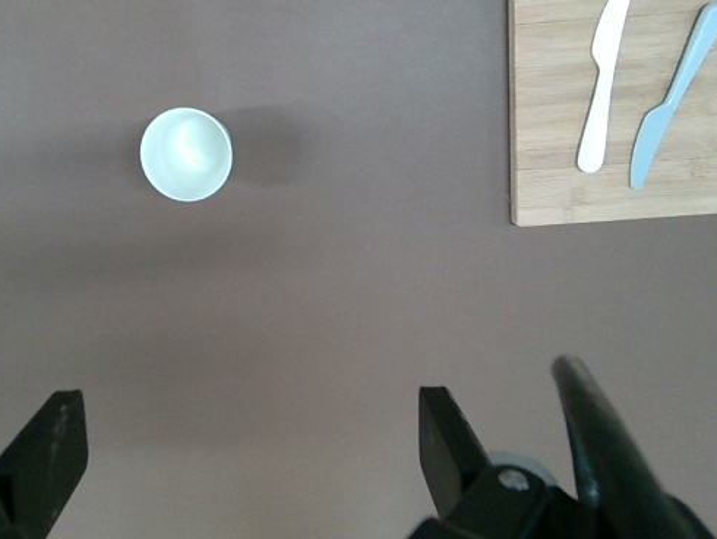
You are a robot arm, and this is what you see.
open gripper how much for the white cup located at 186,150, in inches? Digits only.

3.1

